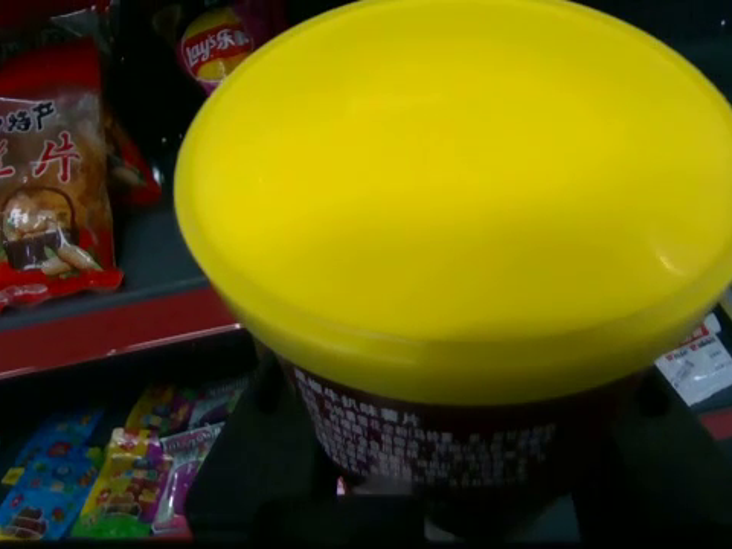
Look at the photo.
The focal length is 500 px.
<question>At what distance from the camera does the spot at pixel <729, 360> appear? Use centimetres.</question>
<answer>67.8cm.</answer>
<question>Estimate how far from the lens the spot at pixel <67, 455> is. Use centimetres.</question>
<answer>79.4cm.</answer>
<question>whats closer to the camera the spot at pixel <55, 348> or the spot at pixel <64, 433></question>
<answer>The spot at pixel <55, 348>.</answer>
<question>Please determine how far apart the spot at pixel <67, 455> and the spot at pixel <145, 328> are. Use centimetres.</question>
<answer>53.9cm.</answer>
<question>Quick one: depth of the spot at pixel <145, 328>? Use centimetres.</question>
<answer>40.3cm.</answer>
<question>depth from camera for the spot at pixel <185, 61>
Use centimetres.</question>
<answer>51.1cm.</answer>
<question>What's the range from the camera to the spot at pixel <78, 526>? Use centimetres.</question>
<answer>69.7cm.</answer>
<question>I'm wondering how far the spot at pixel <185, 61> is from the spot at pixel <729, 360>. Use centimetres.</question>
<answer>80.6cm.</answer>
